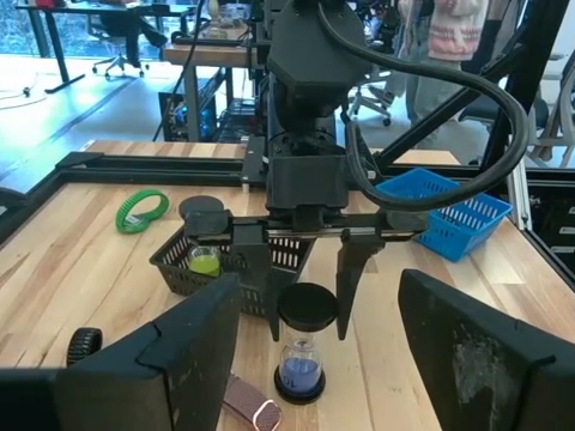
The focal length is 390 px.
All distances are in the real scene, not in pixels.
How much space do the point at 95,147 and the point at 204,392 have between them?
79.3cm

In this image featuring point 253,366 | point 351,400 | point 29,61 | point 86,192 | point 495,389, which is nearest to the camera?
point 495,389

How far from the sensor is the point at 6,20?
4204 mm

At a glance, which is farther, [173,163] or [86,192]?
[173,163]

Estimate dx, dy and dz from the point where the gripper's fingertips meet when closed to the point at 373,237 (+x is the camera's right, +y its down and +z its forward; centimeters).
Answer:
(5.3, -0.4, 17.8)

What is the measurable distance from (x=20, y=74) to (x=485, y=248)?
513.6 centimetres

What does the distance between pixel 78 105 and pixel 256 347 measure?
4025mm

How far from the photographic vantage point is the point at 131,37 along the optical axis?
12.386 feet

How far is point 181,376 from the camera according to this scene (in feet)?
0.203

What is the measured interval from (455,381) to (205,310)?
0.173 ft

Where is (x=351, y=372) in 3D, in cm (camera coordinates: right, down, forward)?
(6.0, 14.7, 35.9)

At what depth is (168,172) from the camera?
26.44 inches

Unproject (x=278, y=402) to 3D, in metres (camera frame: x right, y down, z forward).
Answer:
(-0.008, 0.161, 0.331)

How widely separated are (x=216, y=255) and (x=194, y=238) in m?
0.161

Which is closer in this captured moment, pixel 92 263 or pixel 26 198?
pixel 92 263

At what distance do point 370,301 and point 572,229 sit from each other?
49.5 centimetres

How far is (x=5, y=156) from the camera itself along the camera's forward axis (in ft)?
9.044

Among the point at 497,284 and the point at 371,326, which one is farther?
the point at 497,284

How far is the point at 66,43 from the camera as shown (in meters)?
4.314

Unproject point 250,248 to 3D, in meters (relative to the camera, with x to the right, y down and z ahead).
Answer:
(-0.026, 0.024, 0.278)

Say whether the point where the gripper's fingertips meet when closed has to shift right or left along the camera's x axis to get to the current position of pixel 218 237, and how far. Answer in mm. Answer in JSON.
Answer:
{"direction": "left", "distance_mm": 61}

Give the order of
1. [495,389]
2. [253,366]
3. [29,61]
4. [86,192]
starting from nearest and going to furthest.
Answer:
[495,389] → [253,366] → [86,192] → [29,61]

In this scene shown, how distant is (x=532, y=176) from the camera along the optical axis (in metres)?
0.694

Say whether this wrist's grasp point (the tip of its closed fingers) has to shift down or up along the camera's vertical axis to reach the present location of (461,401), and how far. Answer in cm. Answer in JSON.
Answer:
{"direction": "down", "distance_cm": 1.7}

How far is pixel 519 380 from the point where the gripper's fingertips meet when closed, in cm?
5.6

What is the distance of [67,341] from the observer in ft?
1.243

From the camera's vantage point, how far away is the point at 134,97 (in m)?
3.937
